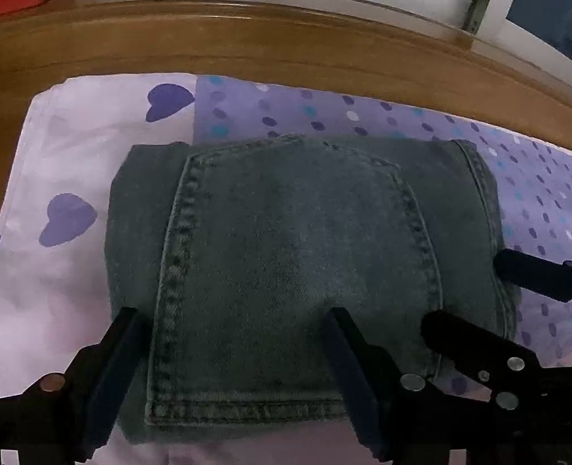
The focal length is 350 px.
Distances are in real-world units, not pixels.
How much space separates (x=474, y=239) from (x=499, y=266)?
23mm

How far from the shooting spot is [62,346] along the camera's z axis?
14.7 cm

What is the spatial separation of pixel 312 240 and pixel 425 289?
5.5 cm

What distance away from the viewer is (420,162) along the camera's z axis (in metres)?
0.18

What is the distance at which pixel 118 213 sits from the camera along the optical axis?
12.3cm

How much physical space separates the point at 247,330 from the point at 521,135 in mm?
463

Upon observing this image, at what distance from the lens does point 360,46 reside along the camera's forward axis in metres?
0.29

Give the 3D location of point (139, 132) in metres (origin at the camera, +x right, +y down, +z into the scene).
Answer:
(-0.107, -0.074, 0.233)

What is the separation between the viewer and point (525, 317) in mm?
224

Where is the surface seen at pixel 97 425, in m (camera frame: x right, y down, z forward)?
(-0.045, 0.049, 0.067)

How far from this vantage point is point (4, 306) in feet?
0.48

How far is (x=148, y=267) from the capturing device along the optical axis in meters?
0.11

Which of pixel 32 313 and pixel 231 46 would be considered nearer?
pixel 32 313

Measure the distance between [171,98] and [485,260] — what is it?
248 millimetres

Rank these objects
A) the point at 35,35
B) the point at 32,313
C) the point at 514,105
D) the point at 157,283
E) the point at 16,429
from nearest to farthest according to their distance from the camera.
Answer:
1. the point at 16,429
2. the point at 157,283
3. the point at 32,313
4. the point at 35,35
5. the point at 514,105

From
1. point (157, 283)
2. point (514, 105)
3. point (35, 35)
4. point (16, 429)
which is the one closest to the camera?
point (16, 429)

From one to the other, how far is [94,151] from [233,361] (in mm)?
192

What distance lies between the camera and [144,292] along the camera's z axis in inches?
4.30

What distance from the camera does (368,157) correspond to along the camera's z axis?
0.563ft

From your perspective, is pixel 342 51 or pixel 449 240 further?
pixel 342 51

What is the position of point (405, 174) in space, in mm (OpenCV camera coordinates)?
(63, -29, 172)

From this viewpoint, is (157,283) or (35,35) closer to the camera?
(157,283)

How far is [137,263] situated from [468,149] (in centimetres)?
21.0
